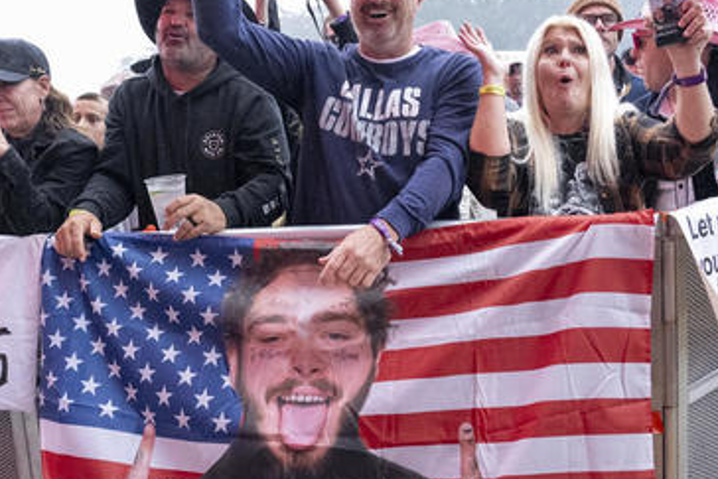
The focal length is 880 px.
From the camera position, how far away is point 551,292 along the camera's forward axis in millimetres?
2568

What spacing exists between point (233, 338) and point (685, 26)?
5.78ft

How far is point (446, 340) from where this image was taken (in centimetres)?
267

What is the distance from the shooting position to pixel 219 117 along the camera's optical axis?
3.50m

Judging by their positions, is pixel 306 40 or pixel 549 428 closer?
pixel 549 428

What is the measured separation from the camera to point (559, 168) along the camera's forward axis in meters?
3.20

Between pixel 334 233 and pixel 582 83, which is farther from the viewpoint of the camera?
pixel 582 83

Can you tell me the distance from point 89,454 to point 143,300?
0.56 m

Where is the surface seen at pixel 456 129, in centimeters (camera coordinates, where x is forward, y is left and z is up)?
(297, -33, 37)

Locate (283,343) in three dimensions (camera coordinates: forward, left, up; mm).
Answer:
(2800, 243, -335)

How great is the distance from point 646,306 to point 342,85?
1322mm

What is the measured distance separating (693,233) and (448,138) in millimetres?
836

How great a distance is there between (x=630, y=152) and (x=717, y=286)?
0.79 m

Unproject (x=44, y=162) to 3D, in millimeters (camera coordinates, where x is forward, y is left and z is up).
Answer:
(3647, 1309, 320)

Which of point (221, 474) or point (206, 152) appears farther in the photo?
point (206, 152)

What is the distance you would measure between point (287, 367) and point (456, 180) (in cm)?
82

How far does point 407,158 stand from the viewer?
3028 millimetres

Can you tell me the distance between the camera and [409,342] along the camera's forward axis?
2.70 metres

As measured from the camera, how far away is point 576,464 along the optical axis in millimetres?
2529

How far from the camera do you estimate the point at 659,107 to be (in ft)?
11.7

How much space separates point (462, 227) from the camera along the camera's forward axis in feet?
8.75
